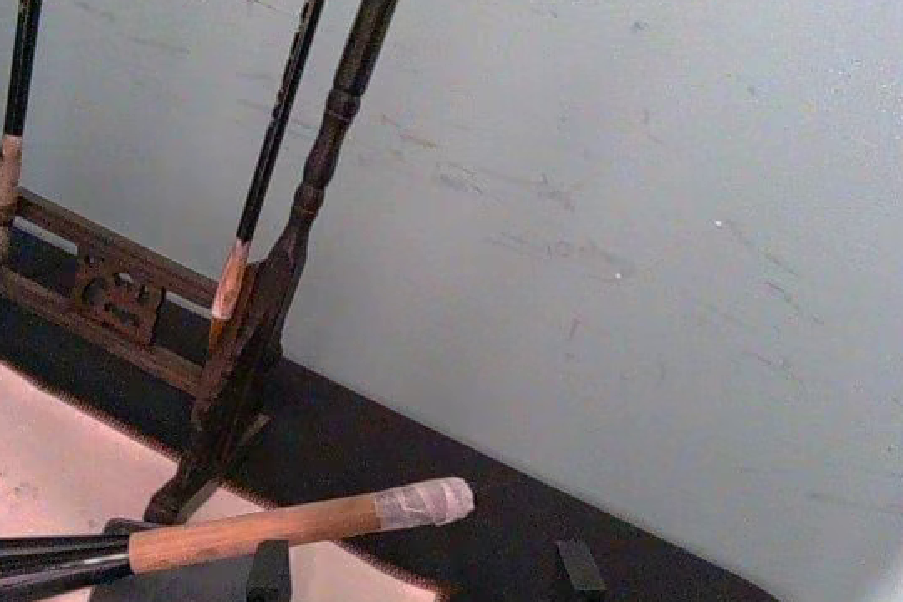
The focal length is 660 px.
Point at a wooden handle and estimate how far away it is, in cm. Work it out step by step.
Location: (438, 502)
Endpoints: (128, 557), (472, 495)
Size in pixels = sqrt((472 - 128)^2 + (557 - 495)^2) = 350 px
Physical size ≈ 11.5 cm
Depth = focal length * physical size / size in pixels = 660 * 11.5 / 350 = 21.7 cm
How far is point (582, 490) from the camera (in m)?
0.469
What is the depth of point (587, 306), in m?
0.425
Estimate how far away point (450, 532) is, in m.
0.386
